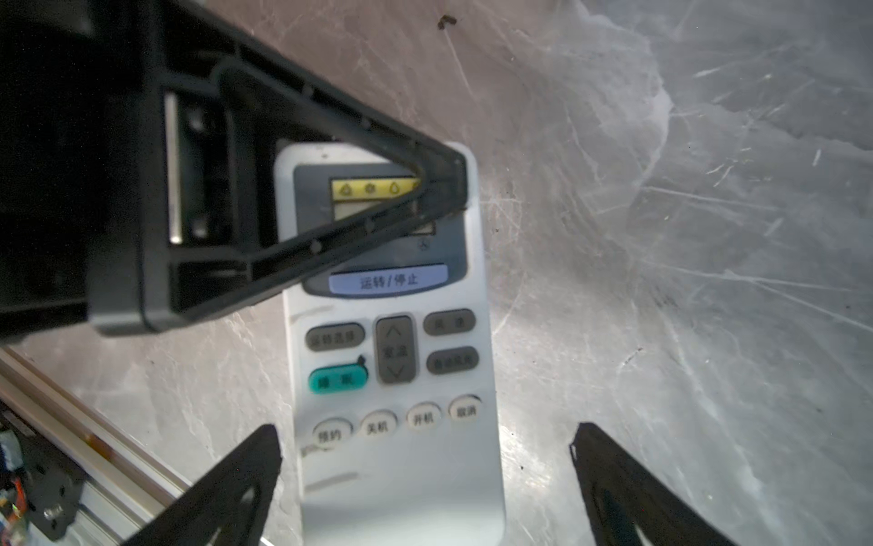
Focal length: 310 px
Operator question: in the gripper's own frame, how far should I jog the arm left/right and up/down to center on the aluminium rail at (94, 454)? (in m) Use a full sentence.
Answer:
To line the gripper up with the aluminium rail at (94, 454) in its own frame, it should move 0.324 m left and 0.205 m down.
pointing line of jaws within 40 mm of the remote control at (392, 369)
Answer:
Yep
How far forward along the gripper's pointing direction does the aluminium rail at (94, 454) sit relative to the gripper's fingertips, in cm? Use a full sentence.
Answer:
Projected onto the approach axis, the distance from the fingertips to the aluminium rail at (94, 454) comes to 13.2 cm.
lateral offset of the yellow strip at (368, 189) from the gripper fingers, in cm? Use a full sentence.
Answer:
The lateral shift required before the jaws line up with the yellow strip at (368, 189) is 1.5 cm left.
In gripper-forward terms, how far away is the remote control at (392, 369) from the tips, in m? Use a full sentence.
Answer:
The remote control at (392, 369) lies ahead of the gripper tips, along the gripper axis, by 0.006 m.
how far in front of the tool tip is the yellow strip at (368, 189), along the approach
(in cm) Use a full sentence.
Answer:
Only counting the approach direction, the yellow strip at (368, 189) is forward of the fingertip plane by 2.7 cm.
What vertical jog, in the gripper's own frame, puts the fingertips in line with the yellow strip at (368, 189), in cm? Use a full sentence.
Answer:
The up/down offset of the yellow strip at (368, 189) from the tool axis, in the gripper's own frame, is 6.6 cm up.
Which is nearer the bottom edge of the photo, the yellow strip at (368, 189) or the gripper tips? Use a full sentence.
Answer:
The gripper tips are closer to the bottom edge than the yellow strip at (368, 189).
